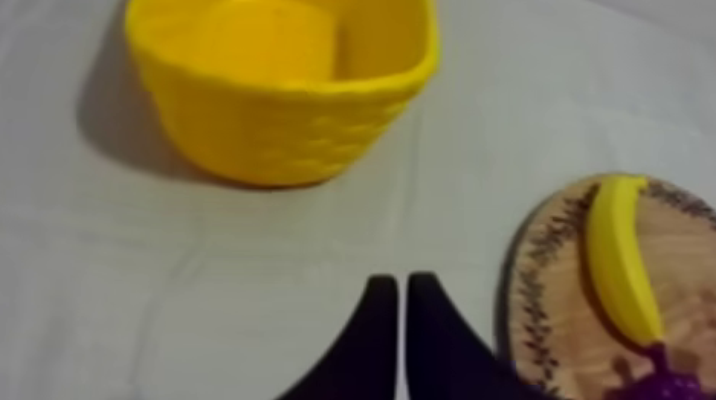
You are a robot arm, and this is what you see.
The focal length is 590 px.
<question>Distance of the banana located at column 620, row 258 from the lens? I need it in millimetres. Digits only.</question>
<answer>397</answer>
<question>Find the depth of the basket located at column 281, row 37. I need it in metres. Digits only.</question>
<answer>0.487</answer>
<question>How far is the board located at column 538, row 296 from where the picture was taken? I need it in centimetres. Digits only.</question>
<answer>39.8</answer>
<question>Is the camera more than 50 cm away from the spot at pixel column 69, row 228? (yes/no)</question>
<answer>no</answer>
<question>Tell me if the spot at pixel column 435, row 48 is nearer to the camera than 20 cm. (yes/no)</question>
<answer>no</answer>
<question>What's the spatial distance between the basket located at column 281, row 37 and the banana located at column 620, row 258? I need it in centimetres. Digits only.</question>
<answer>32.6</answer>
